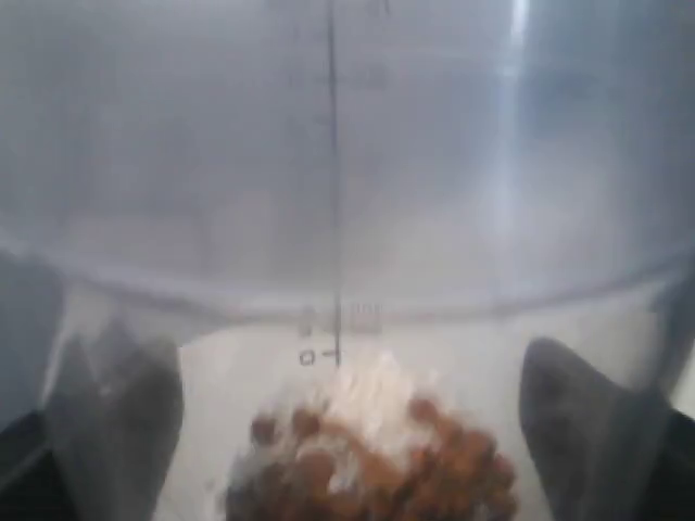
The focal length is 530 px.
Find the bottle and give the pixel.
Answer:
(337, 163)

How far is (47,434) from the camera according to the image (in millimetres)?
79

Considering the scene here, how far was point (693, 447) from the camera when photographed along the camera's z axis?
0.244 ft

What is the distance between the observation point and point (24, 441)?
77 millimetres

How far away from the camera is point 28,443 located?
7.6 centimetres

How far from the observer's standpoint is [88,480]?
81 mm
